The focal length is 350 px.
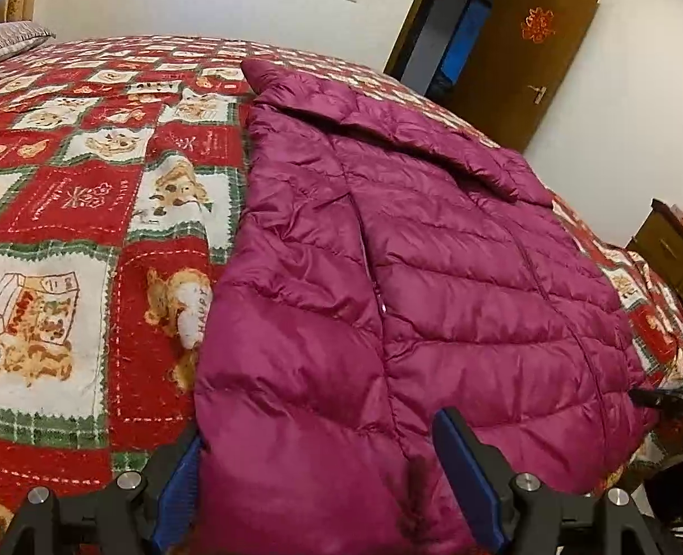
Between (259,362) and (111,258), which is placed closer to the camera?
(259,362)

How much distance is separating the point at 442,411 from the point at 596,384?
14.0 centimetres

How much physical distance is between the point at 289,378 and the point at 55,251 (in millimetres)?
131

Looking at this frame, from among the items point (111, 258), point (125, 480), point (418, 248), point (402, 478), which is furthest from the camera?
point (418, 248)

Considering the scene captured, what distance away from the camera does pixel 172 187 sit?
18.6 centimetres

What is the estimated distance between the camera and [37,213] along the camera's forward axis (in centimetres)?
13.6

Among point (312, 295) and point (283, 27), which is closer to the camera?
point (312, 295)

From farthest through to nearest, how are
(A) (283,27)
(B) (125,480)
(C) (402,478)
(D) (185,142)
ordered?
(A) (283,27)
(D) (185,142)
(C) (402,478)
(B) (125,480)

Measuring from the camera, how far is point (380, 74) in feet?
3.80

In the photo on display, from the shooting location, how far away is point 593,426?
0.14 m

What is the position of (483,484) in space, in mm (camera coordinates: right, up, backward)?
(36, -49, -69)

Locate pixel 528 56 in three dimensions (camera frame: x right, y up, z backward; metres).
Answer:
(1.374, 1.674, -1.896)

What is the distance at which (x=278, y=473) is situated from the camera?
84mm

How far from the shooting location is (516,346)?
0.17m

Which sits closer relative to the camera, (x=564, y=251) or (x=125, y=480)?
(x=125, y=480)

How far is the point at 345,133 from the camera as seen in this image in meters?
0.30

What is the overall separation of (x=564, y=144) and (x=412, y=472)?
2.49m

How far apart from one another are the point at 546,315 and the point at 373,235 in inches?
4.67

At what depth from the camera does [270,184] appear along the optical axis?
0.629ft

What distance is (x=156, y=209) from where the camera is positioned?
169 millimetres

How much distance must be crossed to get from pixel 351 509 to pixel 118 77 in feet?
2.01

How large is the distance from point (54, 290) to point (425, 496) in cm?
16.9

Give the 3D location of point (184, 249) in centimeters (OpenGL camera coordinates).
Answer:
(-7.3, 1.5, -15.0)
